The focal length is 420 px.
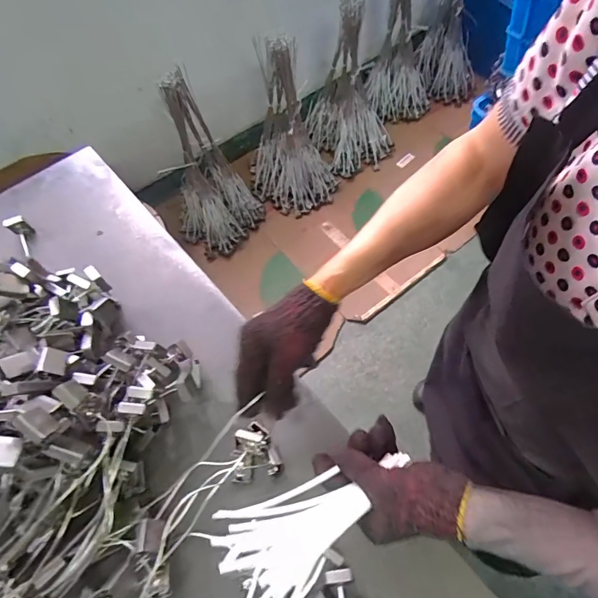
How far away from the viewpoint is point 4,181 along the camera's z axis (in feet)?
4.131

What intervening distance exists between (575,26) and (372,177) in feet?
4.808

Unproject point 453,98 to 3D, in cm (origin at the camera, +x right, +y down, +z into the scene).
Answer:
(68.4, -88.7, 177.5)

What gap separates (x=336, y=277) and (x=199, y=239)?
4.227ft

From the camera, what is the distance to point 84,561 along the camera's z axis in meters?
0.471

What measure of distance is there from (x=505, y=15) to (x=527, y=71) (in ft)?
5.785

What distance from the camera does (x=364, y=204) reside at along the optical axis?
1660 mm

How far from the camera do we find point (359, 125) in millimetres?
1658

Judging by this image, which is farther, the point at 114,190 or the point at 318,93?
the point at 318,93

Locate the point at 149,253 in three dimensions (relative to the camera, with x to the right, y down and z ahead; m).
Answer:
(-0.239, -0.075, 0.698)

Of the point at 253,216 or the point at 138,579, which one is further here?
the point at 253,216

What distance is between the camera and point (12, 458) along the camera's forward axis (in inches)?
16.33

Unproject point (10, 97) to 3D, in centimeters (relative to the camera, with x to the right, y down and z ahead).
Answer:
(-79.4, -56.1, 122.5)

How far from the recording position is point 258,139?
5.460 feet

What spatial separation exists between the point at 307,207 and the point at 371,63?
23.32 inches

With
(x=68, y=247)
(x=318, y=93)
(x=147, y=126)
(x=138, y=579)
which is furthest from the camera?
(x=318, y=93)

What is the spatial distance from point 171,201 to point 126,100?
0.423 metres

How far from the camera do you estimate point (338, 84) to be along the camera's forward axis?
1521mm

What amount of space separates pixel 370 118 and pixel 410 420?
45.43 inches

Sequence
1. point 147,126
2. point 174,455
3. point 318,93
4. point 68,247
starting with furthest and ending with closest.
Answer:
point 318,93 > point 147,126 > point 68,247 > point 174,455

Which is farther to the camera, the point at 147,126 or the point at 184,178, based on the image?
the point at 184,178

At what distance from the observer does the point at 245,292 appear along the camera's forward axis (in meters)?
1.547

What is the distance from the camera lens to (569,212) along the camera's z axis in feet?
0.843
